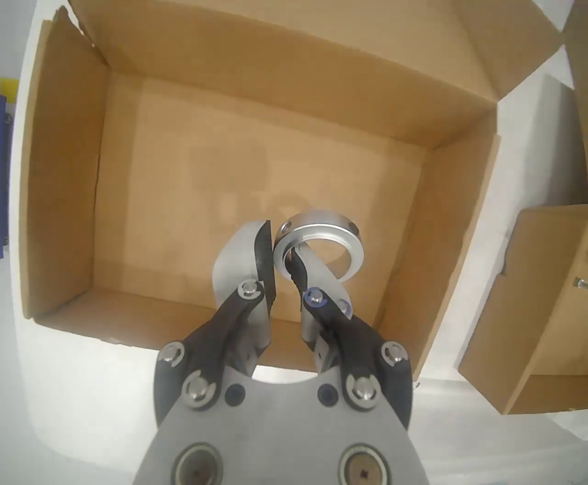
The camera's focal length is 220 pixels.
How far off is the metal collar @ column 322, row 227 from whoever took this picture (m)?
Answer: It's about 0.12 metres away.
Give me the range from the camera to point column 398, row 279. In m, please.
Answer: Close to 0.22 metres.
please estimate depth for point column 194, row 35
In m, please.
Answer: 0.14 metres, roughly.
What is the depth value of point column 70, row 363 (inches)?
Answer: 9 inches from the camera.
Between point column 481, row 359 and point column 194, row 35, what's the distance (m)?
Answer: They're about 0.41 metres apart.
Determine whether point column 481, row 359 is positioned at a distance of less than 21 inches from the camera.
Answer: yes
